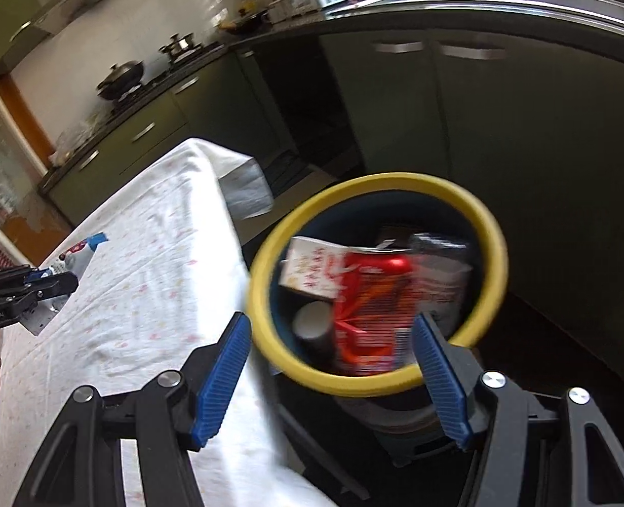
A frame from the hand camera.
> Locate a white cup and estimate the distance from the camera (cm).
[312, 320], 31.3 cm
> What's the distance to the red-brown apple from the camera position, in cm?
no red-brown apple visible
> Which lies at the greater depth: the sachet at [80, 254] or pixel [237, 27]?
pixel [237, 27]
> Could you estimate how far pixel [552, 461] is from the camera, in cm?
about 4.9 cm
